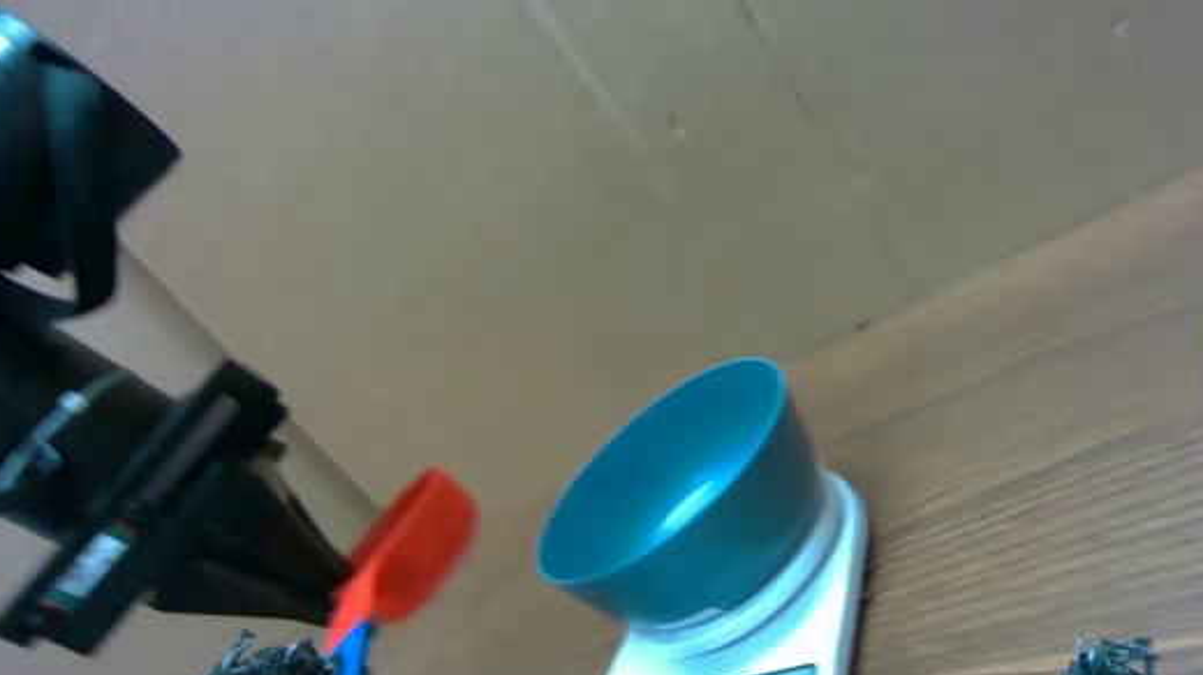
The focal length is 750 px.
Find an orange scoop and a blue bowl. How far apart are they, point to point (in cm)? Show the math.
Orange scoop: at (412, 546), depth ≈ 25.7 cm
Blue bowl: at (716, 518), depth ≈ 33.6 cm
Gap across the image ≈ 10.6 cm
Depth gap = 33.6 - 25.7 = 7.9 cm
Distance = √(gap across the image² + depth gap²) = √(10.6² + 7.9²) = 13.2 cm
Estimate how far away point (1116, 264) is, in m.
0.473
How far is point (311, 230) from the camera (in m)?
0.783
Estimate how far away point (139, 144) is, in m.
0.229
